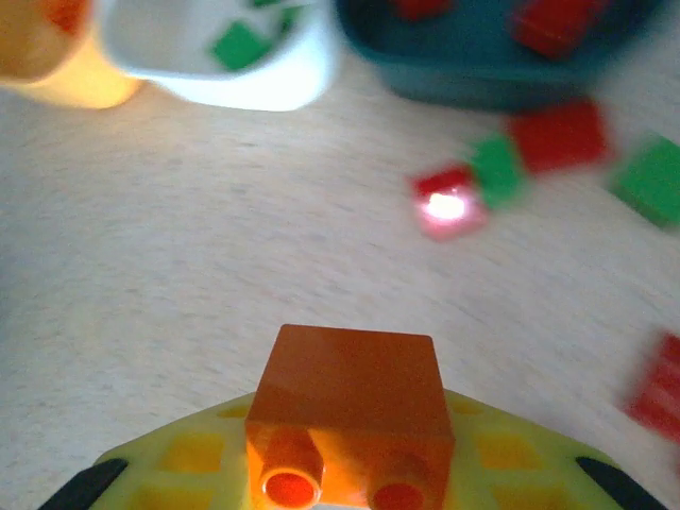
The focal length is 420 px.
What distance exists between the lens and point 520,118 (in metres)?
0.242

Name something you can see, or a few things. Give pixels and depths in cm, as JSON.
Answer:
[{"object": "teal tray", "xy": [478, 73], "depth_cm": 18.9}, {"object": "red lego", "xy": [559, 133], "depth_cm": 21.7}, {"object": "orange lego", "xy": [346, 398], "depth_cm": 7.3}]

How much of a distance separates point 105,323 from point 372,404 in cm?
31.3

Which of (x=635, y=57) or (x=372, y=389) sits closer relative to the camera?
(x=372, y=389)

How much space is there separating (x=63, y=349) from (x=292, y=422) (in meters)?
0.344

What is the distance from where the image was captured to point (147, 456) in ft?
0.209

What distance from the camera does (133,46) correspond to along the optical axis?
289 mm

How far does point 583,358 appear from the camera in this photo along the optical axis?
219 millimetres

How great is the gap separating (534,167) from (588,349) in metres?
0.101

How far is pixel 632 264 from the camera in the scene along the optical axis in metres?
0.218

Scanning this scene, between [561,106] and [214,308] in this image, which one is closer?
[561,106]

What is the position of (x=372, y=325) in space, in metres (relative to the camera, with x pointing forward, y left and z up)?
(0.257, -0.019, -0.041)

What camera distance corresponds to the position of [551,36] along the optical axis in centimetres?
22.4

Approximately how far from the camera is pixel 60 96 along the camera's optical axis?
1.031 ft

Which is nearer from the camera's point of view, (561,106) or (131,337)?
(561,106)

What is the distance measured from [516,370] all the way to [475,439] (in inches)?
7.00

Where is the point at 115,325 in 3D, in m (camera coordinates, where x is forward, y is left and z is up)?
(0.318, 0.174, -0.051)

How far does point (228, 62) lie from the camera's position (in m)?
0.276
